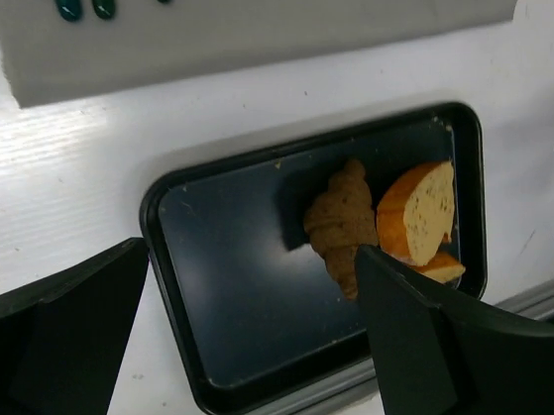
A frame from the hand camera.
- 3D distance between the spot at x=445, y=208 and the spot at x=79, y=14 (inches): 14
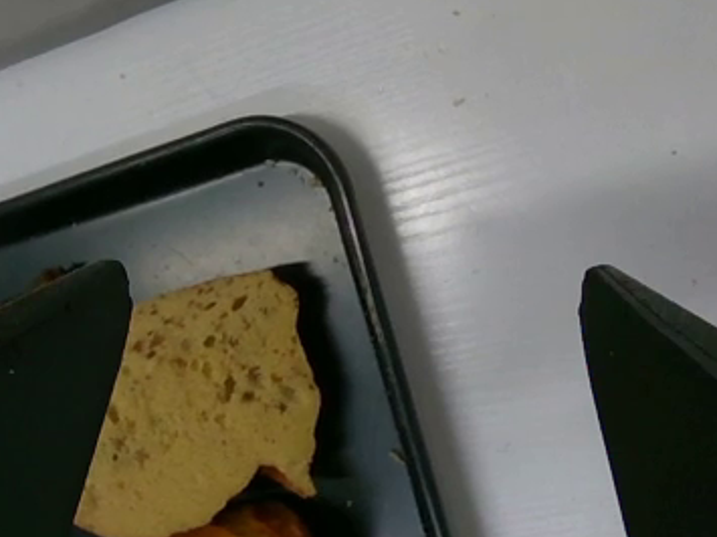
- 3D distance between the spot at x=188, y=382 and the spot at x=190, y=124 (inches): 4
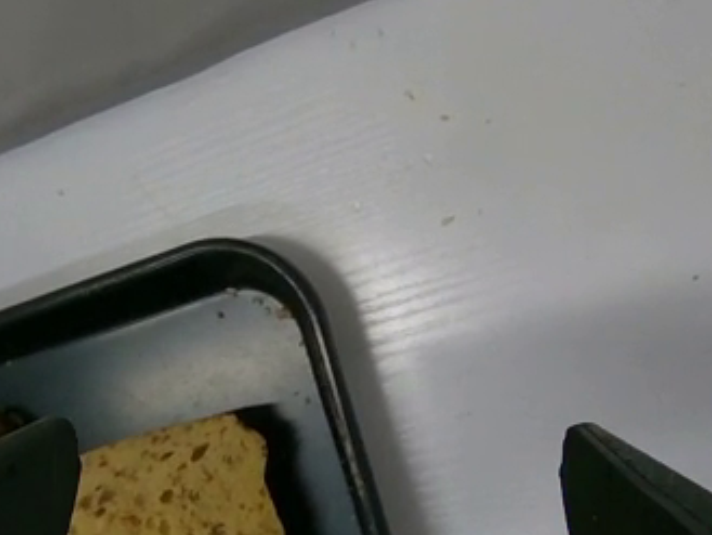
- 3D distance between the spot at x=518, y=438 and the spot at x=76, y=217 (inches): 7
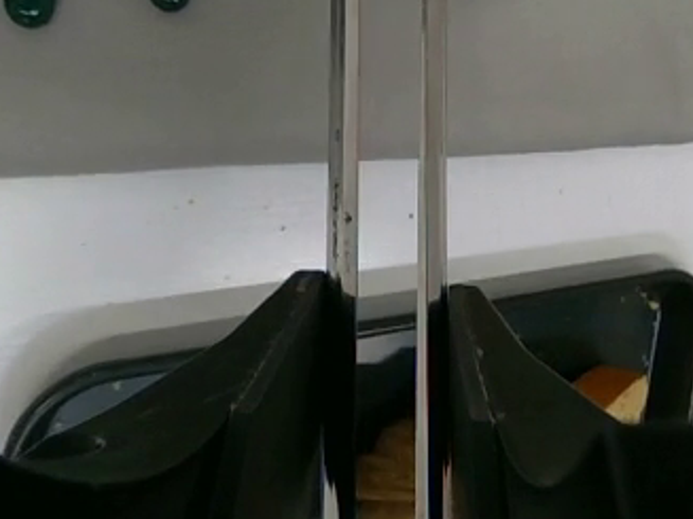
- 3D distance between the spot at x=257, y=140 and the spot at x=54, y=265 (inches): 3
